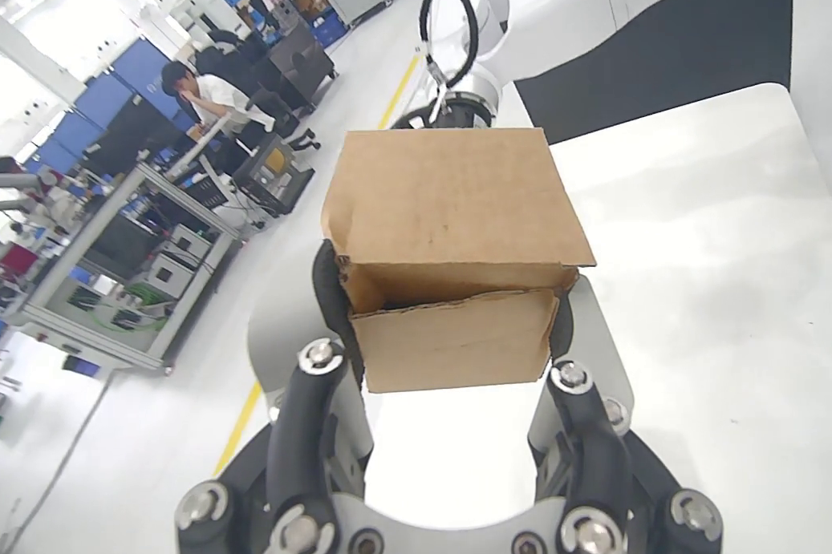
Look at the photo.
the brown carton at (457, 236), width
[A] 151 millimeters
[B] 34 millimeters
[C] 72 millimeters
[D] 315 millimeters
[C]
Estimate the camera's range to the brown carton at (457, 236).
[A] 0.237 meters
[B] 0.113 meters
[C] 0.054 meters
[B]
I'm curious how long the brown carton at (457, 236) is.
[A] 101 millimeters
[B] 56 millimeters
[A]
